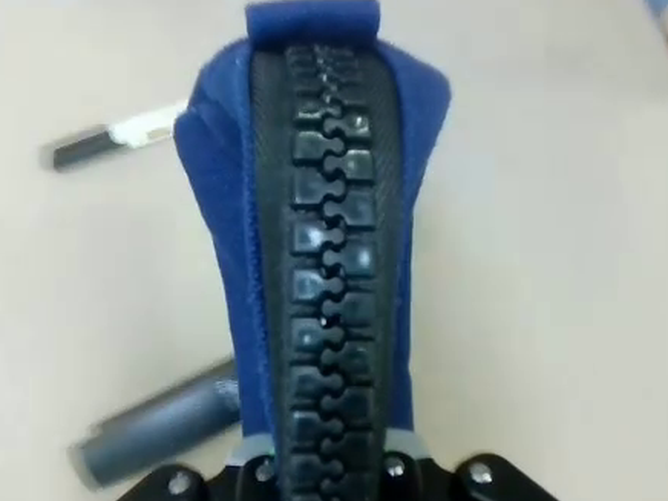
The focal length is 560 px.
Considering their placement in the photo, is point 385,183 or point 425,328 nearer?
point 385,183

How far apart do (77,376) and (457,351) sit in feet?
0.734

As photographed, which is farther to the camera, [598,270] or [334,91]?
[598,270]

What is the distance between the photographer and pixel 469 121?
0.971ft

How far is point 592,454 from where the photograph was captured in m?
0.295

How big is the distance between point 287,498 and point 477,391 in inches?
9.16

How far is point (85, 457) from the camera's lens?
9.89 inches

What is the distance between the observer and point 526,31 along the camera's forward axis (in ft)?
0.966

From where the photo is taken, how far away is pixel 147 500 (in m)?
0.093

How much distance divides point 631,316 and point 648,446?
0.284 feet

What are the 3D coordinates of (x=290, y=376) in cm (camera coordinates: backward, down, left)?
(-8.2, 1.9, 0.7)

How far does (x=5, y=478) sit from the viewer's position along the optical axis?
0.985 ft

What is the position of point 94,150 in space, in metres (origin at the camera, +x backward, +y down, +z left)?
(-0.294, -0.058, 0.138)

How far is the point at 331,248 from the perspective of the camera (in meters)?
0.079

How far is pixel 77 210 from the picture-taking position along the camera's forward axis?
0.986 ft

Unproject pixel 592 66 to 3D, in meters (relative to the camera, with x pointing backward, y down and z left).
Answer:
(-0.294, -0.110, -0.156)

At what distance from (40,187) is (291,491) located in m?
0.287

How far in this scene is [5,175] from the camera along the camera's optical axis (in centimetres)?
30.1

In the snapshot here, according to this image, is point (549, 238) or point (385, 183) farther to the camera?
point (549, 238)

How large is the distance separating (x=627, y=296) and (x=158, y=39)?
316 millimetres

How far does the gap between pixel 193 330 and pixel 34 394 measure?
117mm
